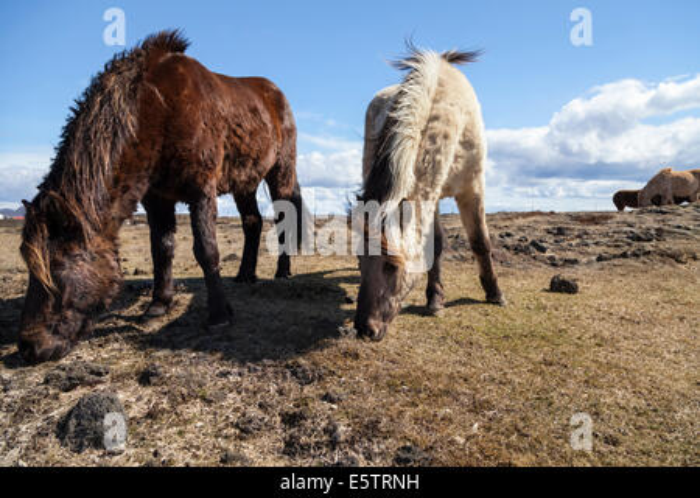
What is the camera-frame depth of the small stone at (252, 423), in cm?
255.7
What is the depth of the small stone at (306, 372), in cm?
316.2
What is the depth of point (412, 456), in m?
2.227
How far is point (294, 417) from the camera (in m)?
2.635
